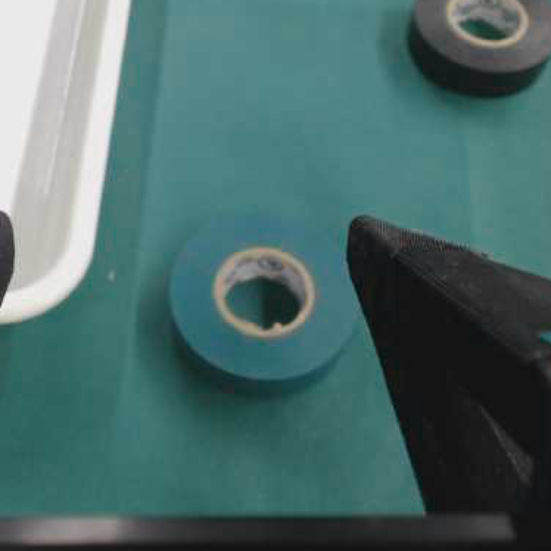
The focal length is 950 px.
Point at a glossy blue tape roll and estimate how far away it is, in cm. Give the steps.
Location: (251, 358)
Opposite edges: (247, 216), (282, 391)
Size in the image = √((282 − 247)² + (391 − 216)²) = 178 px
Physical size ≈ 7.1 cm
Depth = focal length × physical size ÷ size in the image = 950 × 7.1 ÷ 178 = 37.9 cm
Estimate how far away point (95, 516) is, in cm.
33.0
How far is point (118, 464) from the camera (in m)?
0.340
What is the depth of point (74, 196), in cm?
35.4
